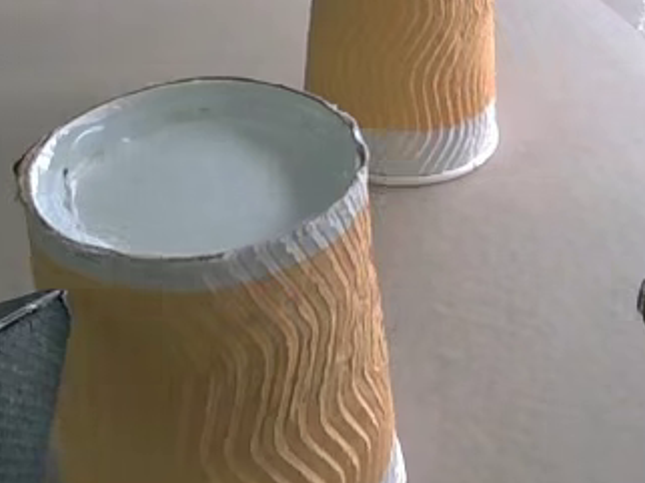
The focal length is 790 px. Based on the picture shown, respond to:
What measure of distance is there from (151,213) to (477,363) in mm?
108

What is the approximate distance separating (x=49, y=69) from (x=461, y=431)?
24.9cm

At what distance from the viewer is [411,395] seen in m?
0.192

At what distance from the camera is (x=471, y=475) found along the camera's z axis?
174 mm

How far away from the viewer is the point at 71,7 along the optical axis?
0.397 m

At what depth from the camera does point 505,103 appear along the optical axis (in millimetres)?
308

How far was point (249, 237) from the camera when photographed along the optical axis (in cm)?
11.5

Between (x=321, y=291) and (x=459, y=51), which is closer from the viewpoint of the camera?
(x=321, y=291)

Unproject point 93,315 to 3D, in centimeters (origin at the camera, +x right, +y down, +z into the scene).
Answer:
(-3.5, 1.1, 11.9)

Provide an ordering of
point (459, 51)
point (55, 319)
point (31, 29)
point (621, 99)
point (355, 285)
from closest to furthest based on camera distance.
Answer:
1. point (55, 319)
2. point (355, 285)
3. point (459, 51)
4. point (621, 99)
5. point (31, 29)

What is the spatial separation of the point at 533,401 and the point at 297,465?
3.08 inches

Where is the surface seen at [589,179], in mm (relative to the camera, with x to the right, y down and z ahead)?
(88, -21, 266)

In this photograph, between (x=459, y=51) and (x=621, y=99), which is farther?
(x=621, y=99)

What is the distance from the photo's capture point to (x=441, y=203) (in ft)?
0.838

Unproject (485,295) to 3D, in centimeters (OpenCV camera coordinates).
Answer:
(4.4, 1.5, 22.1)

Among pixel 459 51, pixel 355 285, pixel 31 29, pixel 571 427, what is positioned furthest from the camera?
pixel 31 29

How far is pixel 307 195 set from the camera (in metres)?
0.123

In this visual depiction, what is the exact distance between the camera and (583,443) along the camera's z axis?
180mm

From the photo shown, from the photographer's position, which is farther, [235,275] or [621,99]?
[621,99]

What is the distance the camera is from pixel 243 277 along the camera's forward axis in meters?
0.113

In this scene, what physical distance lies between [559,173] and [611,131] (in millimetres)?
38

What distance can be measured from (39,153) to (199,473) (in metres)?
0.059

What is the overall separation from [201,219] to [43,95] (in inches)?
9.14
